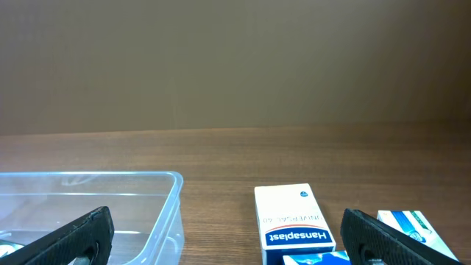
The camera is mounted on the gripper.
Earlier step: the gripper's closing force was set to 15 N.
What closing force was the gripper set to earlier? The gripper's closing force was set to 15 N.
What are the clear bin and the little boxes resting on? A brown wooden surface.
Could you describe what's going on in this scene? A clear plastic bin sits on the left of a brown wooden surface, with a few small white and blue boxes on the right. Two dark gripper fingers reach in from the bottom of the view. A plain greyish-brown backdrop fills the top.
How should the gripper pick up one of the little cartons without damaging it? Grip it gently by two opposite sides so that the carton isn't crushed.
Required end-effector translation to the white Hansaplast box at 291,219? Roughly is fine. Right 7 cm, then down 15 cm, then forward 15 cm
